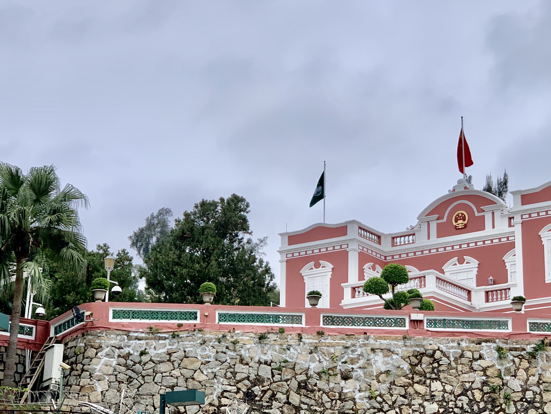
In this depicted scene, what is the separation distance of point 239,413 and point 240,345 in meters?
1.55

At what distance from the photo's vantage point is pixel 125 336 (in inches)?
946

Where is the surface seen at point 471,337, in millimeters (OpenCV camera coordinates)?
(4429, 2961, 24557)

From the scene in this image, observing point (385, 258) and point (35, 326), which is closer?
point (35, 326)

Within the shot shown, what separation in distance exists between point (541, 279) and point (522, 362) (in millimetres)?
10636

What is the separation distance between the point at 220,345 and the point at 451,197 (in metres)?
16.4

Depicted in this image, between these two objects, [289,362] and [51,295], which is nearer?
[289,362]

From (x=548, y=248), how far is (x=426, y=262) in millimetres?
5093

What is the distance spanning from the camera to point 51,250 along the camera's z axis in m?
24.6

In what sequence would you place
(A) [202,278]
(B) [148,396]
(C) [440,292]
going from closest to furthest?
(B) [148,396], (C) [440,292], (A) [202,278]

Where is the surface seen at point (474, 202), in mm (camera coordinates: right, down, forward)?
(6969, -166, 37812)

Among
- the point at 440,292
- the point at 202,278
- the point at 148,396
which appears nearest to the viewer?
the point at 148,396

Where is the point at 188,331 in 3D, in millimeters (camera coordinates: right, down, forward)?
(-1916, 2718, 24082)

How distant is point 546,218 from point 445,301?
175 inches

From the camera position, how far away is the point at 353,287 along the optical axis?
35340 mm

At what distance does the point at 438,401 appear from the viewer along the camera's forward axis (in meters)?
23.8

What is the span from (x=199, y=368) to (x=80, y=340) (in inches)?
108

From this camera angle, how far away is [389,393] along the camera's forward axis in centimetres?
2377

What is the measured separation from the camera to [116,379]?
23524 millimetres

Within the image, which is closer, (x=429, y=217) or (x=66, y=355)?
(x=66, y=355)

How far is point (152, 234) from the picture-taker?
60758mm

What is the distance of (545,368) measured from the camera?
24241 mm

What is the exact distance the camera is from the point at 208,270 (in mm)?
41173
